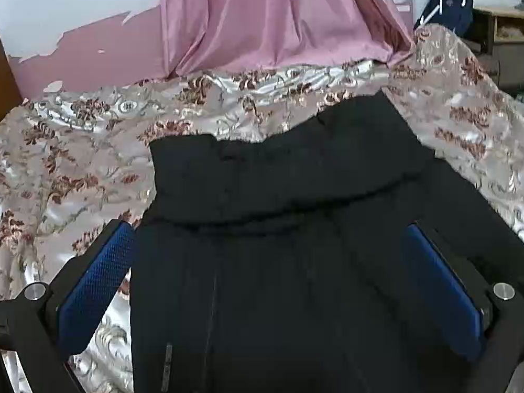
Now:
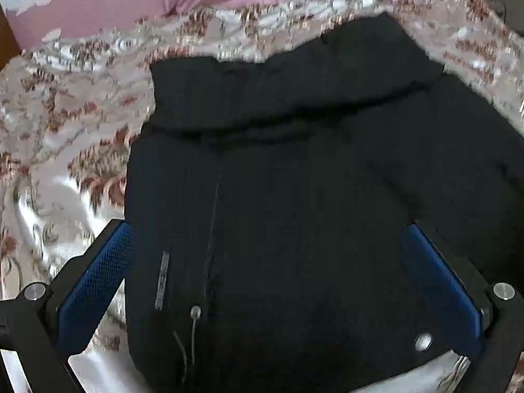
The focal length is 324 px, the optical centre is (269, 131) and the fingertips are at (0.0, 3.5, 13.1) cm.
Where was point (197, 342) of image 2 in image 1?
out of view
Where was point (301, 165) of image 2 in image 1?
[293, 261]
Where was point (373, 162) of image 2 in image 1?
[362, 261]
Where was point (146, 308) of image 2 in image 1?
[154, 390]
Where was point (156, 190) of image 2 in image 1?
[159, 280]
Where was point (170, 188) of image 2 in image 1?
[171, 280]
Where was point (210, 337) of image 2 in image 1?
out of view
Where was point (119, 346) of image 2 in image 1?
out of view
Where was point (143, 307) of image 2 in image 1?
[151, 389]
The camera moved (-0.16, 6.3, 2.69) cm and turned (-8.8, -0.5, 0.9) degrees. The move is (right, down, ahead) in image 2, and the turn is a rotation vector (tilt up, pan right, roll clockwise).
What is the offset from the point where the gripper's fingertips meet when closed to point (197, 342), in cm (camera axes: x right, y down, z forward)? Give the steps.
Match in image 1: out of view, so can't triangulate
Depth by eye ≈ 20.4 cm
Right of the camera ≈ -5.4 cm
Down from the camera ≈ 16.1 cm
From the fingertips = (right, down, depth) - fingertips = (-5.4, 16.1, 20.4) - (0.0, 3.5, 13.1) = (-5.4, 12.6, 7.3) cm
Between the fingers? no
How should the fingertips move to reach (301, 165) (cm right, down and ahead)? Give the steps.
Match in image 1: (293, 261)
Lens distortion: too large to triangulate
Depth by eye ≈ 38.7 cm
Right of the camera ≈ 3.9 cm
Down from the camera ≈ 4.2 cm
From the fingertips = (right, down, depth) - fingertips = (3.9, 4.2, 38.7) - (0.0, 3.5, 13.1) = (3.9, 0.7, 25.6) cm
Between the fingers? no
